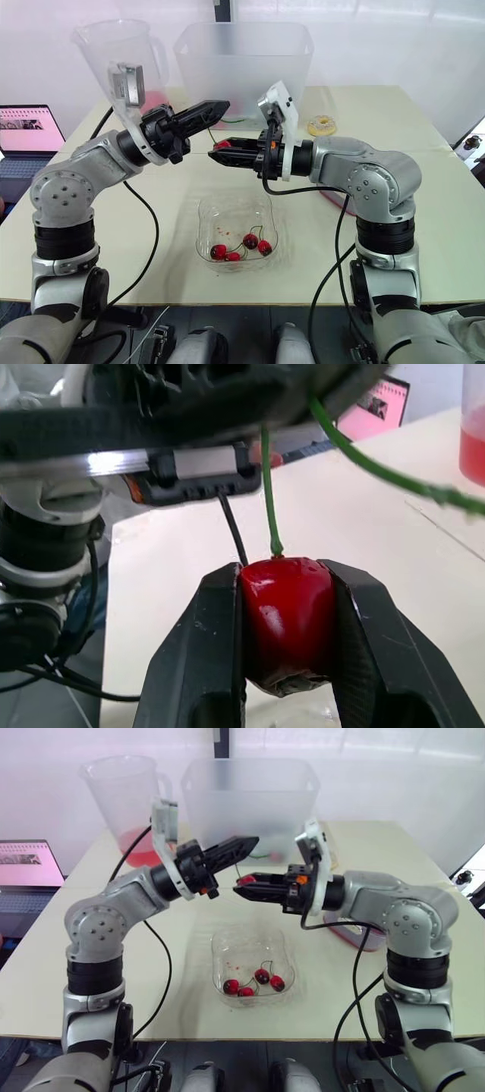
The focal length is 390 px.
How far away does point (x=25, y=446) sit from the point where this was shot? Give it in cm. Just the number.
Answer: 9.5
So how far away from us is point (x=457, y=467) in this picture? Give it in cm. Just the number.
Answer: 51.9
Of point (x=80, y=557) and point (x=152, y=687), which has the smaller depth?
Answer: point (x=152, y=687)
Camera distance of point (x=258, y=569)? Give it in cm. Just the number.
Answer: 8.3
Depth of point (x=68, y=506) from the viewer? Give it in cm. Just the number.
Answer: 23.2
